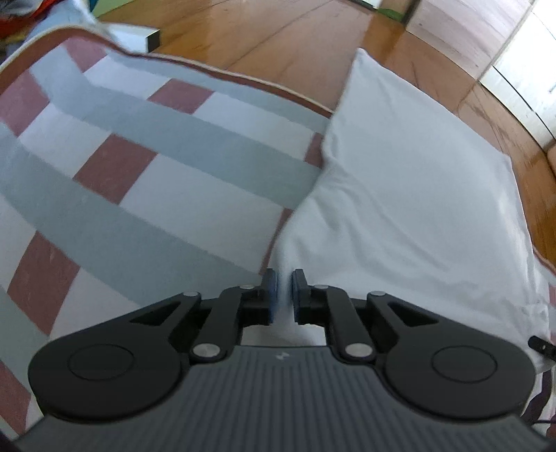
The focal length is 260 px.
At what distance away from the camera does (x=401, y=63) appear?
565mm

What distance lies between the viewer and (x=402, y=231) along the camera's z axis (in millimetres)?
256

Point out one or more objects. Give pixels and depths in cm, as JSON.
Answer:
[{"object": "white garment", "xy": [410, 194], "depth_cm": 29.3}, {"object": "checked blanket", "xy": [146, 167], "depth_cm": 21.9}]

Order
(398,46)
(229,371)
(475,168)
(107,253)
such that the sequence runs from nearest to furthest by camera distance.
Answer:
(229,371)
(107,253)
(475,168)
(398,46)

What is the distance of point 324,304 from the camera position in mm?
102

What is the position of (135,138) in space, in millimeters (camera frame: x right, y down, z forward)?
(-155, -84, 230)

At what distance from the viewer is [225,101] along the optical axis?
0.289 m

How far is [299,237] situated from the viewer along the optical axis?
0.200 meters

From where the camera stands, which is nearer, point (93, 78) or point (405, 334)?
point (405, 334)

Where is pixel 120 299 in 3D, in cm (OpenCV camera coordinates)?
(-12.2, 6.1, 15.9)

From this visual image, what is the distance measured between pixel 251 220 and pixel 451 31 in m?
1.341

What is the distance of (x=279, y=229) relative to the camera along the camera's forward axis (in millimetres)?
224

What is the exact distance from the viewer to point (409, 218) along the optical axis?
0.891 feet

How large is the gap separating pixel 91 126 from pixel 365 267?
1.064 feet

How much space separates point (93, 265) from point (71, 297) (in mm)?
34

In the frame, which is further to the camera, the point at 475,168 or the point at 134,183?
the point at 475,168

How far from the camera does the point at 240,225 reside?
0.714 feet

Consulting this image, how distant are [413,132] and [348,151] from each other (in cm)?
17.6
